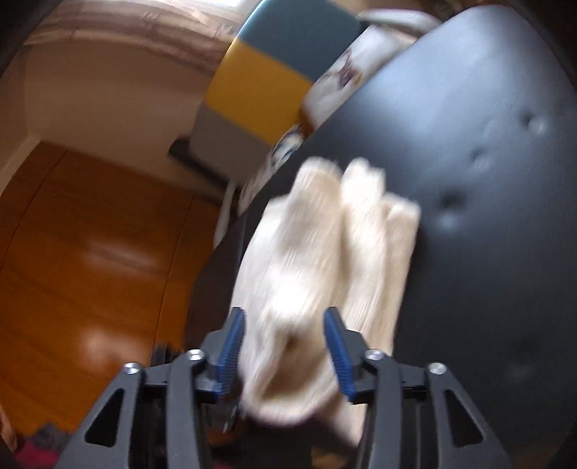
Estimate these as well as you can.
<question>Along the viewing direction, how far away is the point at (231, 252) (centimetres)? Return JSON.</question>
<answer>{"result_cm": 51.7}</answer>
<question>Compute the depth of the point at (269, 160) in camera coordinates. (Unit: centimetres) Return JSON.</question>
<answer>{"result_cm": 83.7}</answer>
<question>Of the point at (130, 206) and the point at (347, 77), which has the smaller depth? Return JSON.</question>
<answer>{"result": "point at (347, 77)"}</answer>
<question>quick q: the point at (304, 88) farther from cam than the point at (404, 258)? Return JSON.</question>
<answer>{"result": true}</answer>
